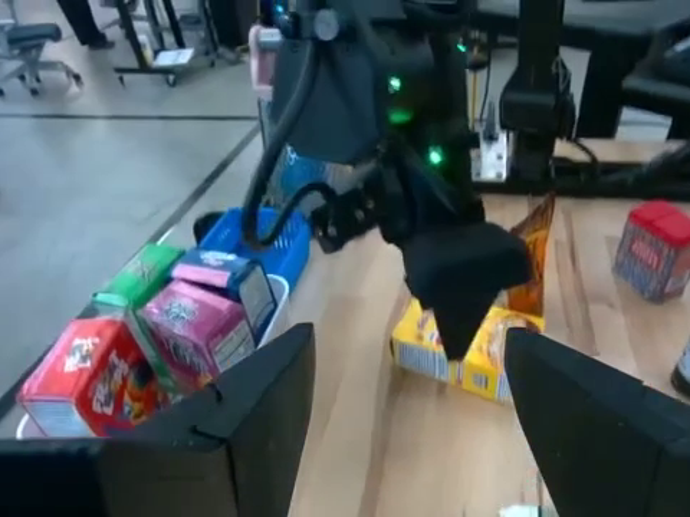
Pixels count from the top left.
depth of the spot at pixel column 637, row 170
0.59 m from the camera.

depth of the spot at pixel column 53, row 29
3.80 m from the camera.

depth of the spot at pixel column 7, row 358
1.72 m from the camera.

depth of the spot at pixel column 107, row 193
2.60 m from the camera.

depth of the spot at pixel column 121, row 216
2.40 m from the camera.

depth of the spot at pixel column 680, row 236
0.42 m from the camera.

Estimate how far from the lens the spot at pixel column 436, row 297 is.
0.23 m, roughly.

